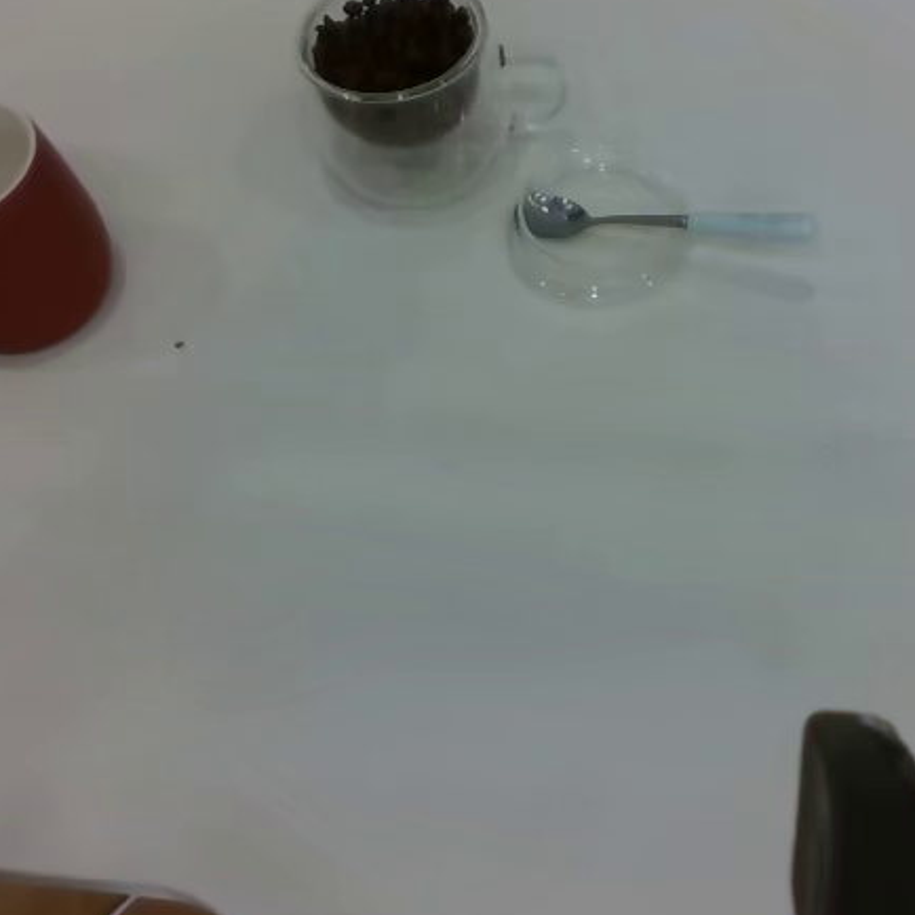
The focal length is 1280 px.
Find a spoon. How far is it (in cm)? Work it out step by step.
Location: (553, 218)
Opposite edges: (523, 213), (812, 237)
Apparent span = √((812 − 523)² + (237 − 213)²) = 290 px
Physical span ≈ 13.5 cm
Depth = focal length × physical span / apparent span = 1280 × 13.5 / 290 = 59.6 cm
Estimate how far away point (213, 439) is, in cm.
55.8
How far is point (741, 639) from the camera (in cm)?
49.5
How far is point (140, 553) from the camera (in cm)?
53.2
